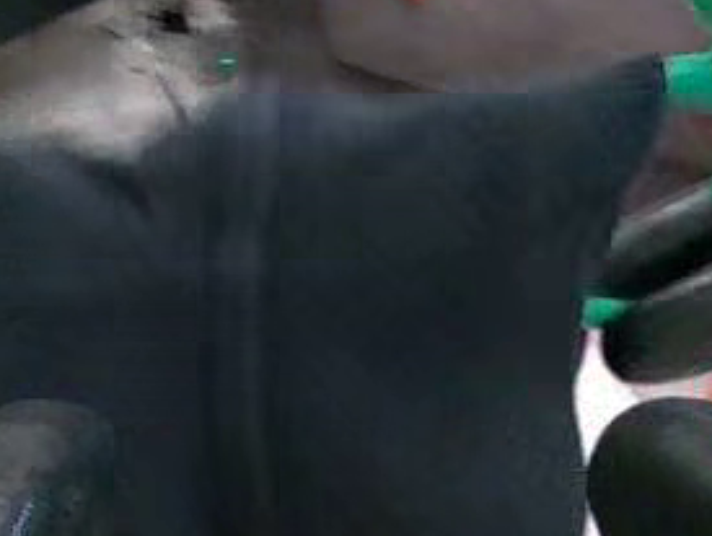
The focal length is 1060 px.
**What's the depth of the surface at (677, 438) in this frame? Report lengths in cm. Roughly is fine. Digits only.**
9

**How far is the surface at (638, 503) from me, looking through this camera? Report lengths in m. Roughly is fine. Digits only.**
0.09

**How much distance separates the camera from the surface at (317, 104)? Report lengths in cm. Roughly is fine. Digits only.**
15

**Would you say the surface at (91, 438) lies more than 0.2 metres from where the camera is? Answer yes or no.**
No.

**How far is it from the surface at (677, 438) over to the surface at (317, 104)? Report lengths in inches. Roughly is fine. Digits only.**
3

